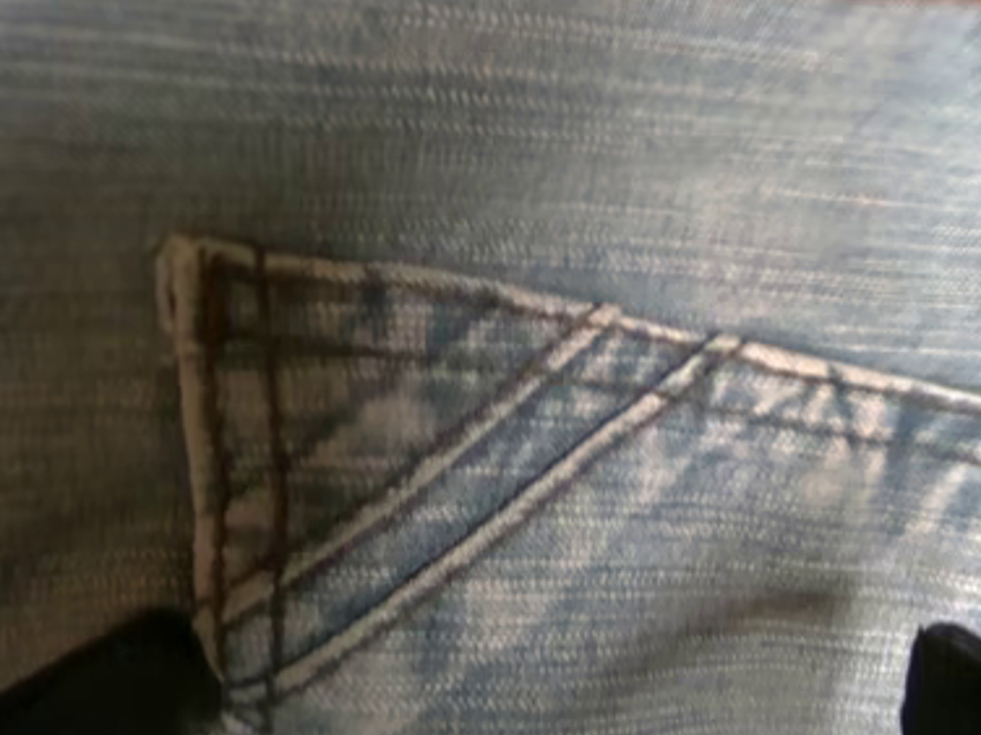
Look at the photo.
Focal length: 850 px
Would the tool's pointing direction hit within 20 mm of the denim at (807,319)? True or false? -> False.
